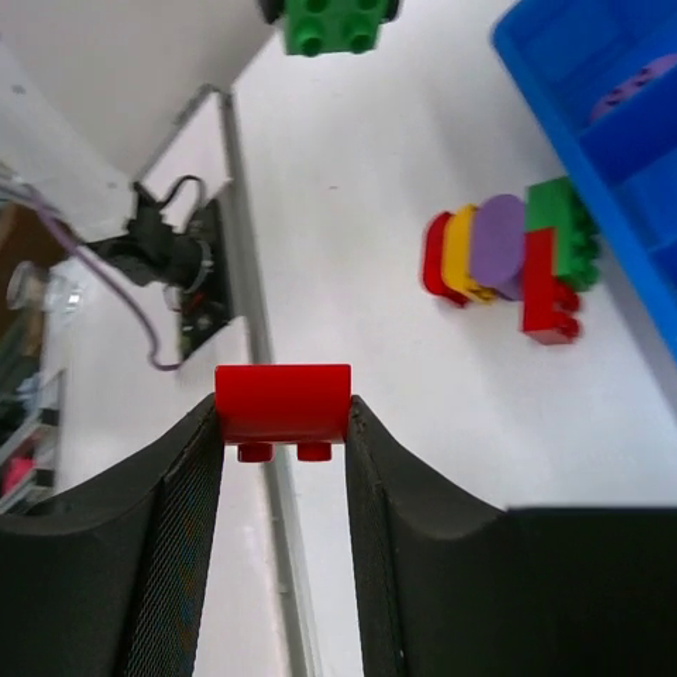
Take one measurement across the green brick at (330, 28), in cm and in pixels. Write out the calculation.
Physical size ≈ 3.2 cm
Endpoints: (284, 28), (378, 28)
Apparent size = 378 - 284 = 94 px
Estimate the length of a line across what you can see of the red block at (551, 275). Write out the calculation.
Physical size ≈ 6.9 cm
Endpoints: (551, 229), (551, 344)
Apparent size = 344 - 229 = 115 px
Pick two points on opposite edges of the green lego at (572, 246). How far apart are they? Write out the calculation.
Physical size ≈ 6.9 cm
Endpoints: (535, 185), (594, 282)
Apparent size = sqrt((594 - 535)^2 + (282 - 185)^2) = 114 px
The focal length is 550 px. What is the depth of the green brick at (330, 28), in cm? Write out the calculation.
Depth = focal length * physical size / apparent size = 550 * 3.2 / 94 = 18.7 cm
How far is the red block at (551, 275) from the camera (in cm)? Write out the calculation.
Depth = focal length * physical size / apparent size = 550 * 6.9 / 115 = 33.0 cm
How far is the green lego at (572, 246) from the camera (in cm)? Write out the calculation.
Depth = focal length * physical size / apparent size = 550 * 6.9 / 114 = 33.3 cm
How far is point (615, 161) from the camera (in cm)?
31.1
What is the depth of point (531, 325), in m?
0.320
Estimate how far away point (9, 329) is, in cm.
423.1
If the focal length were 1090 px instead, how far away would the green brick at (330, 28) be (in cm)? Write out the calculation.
Depth = focal length * physical size / apparent size = 1090 * 3.2 / 94 = 37.1 cm
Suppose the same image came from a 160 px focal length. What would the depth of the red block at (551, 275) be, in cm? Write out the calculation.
Depth = focal length * physical size / apparent size = 160 * 6.9 / 115 = 9.6 cm
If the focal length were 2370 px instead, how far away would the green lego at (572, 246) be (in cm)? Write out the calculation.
Depth = focal length * physical size / apparent size = 2370 * 6.9 / 114 = 143.4 cm
